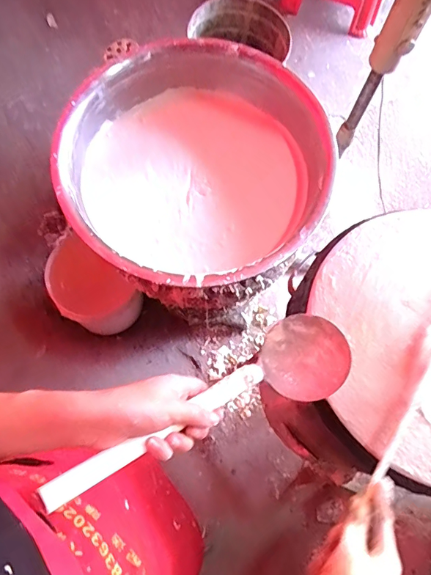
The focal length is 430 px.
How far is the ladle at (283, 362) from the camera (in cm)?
40.6
